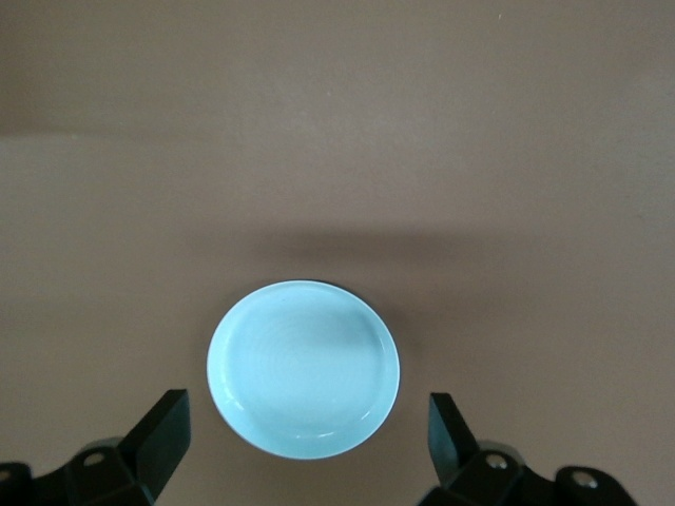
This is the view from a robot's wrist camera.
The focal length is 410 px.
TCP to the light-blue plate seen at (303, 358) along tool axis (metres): 0.23
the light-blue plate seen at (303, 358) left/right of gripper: left
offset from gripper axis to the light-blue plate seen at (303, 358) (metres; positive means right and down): -0.02, 0.07
